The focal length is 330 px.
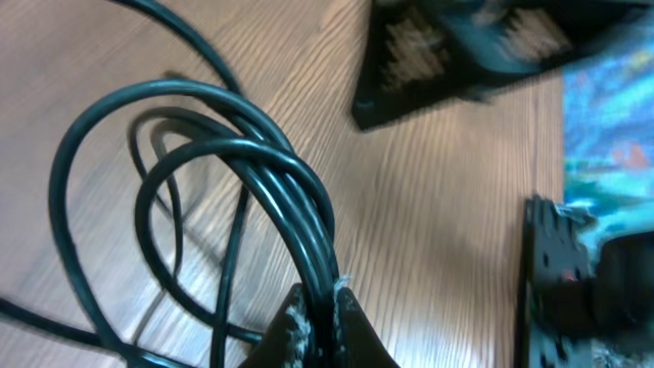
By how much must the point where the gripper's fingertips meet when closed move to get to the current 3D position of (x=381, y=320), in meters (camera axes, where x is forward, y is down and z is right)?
(0.242, 0.105, 0.056)

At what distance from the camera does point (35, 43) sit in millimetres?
399

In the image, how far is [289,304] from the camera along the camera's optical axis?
0.256 feet

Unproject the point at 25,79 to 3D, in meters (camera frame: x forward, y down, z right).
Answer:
(0.375, -0.120, -0.346)

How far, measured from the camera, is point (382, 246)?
37.5cm

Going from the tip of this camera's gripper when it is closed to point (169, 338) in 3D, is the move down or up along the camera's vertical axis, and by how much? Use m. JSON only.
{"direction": "down", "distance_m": 0.103}

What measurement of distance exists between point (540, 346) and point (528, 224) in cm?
14.8

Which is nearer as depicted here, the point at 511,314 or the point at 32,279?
the point at 32,279

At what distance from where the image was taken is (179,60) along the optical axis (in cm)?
43.2

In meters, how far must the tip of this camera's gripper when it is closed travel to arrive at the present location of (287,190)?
0.034

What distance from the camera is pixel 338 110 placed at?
1.477 feet

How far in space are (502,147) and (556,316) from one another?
0.823ft

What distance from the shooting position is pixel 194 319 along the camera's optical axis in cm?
30.3

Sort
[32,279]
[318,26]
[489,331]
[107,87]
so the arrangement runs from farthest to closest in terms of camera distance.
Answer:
[318,26] → [107,87] → [489,331] → [32,279]

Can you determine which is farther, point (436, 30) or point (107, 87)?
point (107, 87)

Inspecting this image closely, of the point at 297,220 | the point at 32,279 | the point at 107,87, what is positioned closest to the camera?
the point at 297,220

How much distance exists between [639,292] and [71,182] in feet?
1.652

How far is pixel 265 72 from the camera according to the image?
45.4 cm

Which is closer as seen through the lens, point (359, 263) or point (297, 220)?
point (297, 220)

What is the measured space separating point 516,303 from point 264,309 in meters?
0.284

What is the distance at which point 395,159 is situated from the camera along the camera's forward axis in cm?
43.3

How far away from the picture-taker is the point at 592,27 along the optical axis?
12.2 cm

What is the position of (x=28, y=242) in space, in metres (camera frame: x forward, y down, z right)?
(0.303, 0.054, -0.277)

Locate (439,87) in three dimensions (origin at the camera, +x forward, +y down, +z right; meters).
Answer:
(0.115, -0.034, 0.039)

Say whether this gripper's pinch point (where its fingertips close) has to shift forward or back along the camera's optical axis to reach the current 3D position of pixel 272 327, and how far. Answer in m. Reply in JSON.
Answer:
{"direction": "back", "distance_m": 0.028}

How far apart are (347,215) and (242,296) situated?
0.143 metres

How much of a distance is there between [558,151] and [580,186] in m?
0.580
